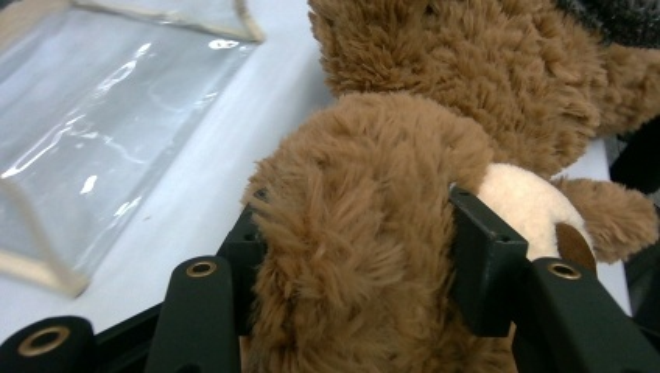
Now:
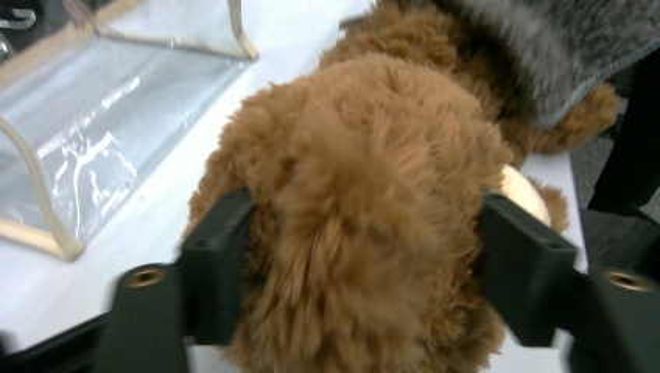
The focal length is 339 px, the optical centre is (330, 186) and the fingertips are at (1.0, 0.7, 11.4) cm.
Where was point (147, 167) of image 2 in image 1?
[150, 178]
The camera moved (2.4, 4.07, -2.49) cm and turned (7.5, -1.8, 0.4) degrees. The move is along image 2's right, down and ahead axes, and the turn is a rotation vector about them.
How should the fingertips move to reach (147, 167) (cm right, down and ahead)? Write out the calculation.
Match in image 1: (150, 178)
Lens distortion: small
With the camera's turn undone = (150, 178) rotated by (-7.5, 1.8, -0.4) degrees = (163, 224)
Disparity in y = 224 − 167 = 57 px
Pixels from centre = 224 − 186 = 38 px
Depth = (focal length × move down − pixels from centre × move ahead) ÷ disparity = (339 × 4.07 − 38 × (-2.49)) ÷ 57 = (1379.73 − (-94.62)) ÷ 57 = 1474.35 ÷ 57 = 25.9 cm
Right of the camera = (x − centre x) × depth ÷ focal length = (147 − 330) × 25.9 ÷ 339 = -14.0 cm
Down from the camera = (y − centre y) × depth ÷ focal length = (167 − 186) × 25.9 ÷ 339 = -1.5 cm
From the fingertips = (right, down, depth) − fingertips = (-14.0, -1.5, 25.9) − (1.0, 0.7, 11.4) = (-15.0, -2.2, 14.5) cm
Between the fingers? no
